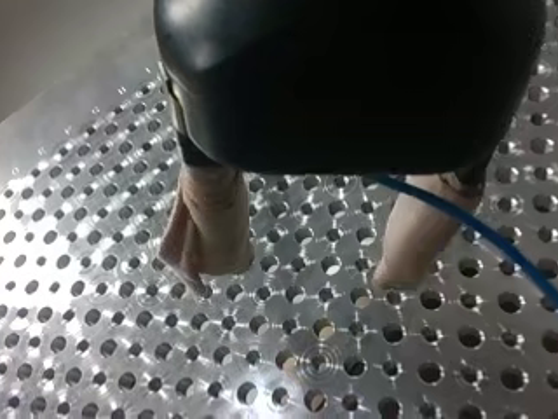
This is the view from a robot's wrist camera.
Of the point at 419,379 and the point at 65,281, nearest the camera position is the point at 419,379.
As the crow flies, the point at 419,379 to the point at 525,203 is 83 millimeters.
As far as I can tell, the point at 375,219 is 230 millimeters from the camera.
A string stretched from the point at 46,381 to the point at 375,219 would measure 165 millimeters.
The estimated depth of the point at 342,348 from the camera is 206 millimeters.
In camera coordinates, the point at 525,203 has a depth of 212 millimeters.
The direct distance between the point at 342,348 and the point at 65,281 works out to 145 millimeters.
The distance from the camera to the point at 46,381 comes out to 240 millimeters.
